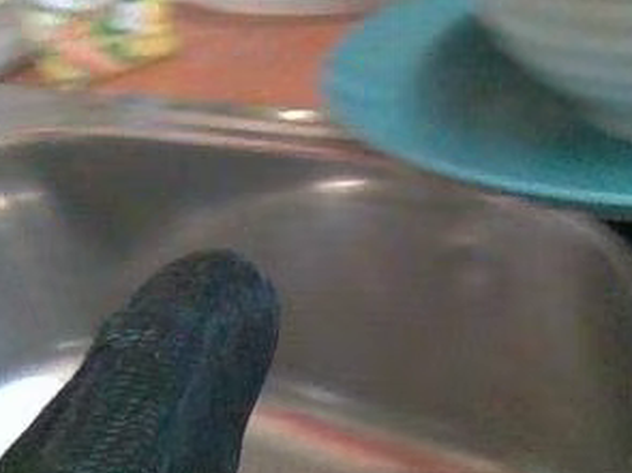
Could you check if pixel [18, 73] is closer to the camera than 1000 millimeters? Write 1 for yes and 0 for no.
1
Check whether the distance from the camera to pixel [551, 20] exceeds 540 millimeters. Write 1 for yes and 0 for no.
0
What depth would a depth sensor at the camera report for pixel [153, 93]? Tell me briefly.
445 millimeters, roughly.
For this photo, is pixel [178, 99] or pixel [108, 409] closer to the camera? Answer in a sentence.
The closer one is pixel [108, 409].
